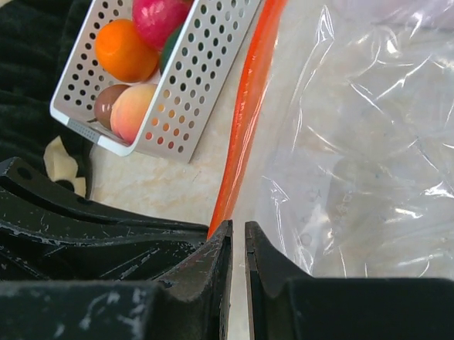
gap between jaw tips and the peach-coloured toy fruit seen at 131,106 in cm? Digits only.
22
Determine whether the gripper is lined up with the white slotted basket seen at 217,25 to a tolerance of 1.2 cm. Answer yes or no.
no
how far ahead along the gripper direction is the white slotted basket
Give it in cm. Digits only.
25
